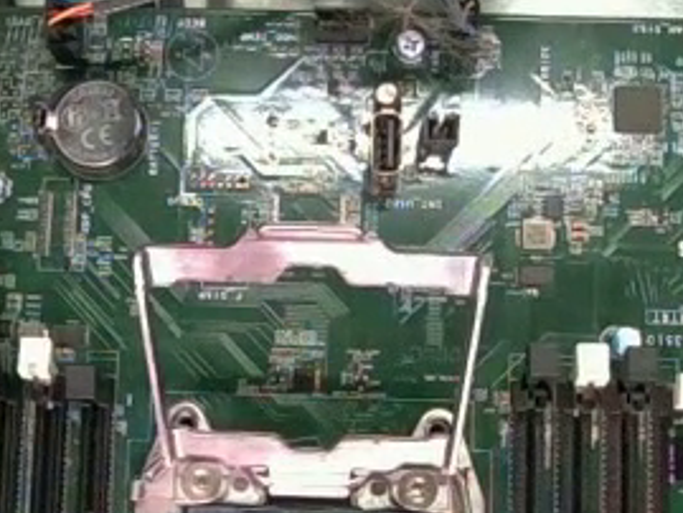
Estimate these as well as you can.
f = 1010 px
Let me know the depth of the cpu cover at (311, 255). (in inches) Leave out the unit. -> 6.7
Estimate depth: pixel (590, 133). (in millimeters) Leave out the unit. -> 233
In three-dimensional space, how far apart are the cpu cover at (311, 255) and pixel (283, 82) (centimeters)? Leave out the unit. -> 7.6
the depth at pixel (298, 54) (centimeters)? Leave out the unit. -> 23.6
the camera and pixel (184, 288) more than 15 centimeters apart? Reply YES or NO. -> YES
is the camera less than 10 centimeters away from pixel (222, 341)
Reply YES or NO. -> NO
